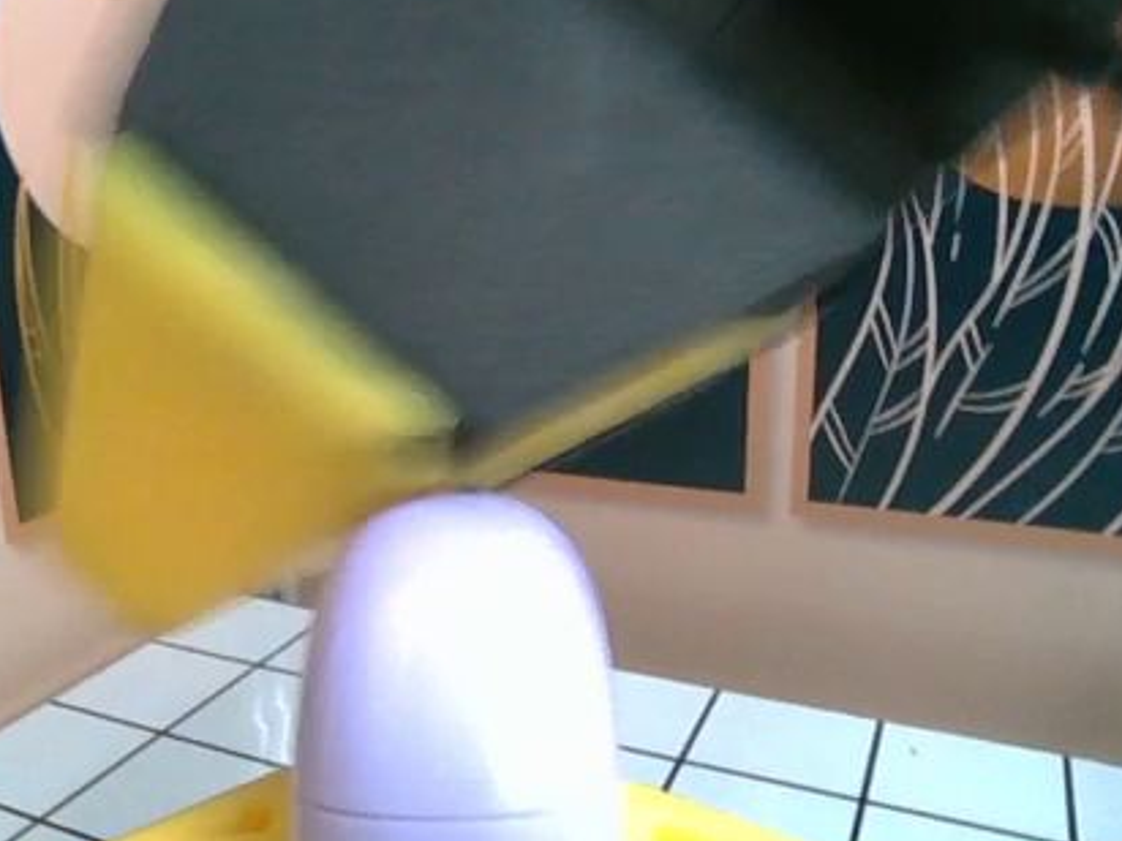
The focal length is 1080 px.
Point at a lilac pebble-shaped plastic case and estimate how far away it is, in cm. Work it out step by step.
Location: (450, 817)
Edges: (295, 790), (622, 790)
Size in pixels = 622 − 295 = 327 px
True size ≈ 1.9 cm
Depth = focal length × true size / size in pixels = 1080 × 1.9 / 327 = 6.3 cm
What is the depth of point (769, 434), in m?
0.727
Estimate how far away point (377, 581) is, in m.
0.067
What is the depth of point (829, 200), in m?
0.078
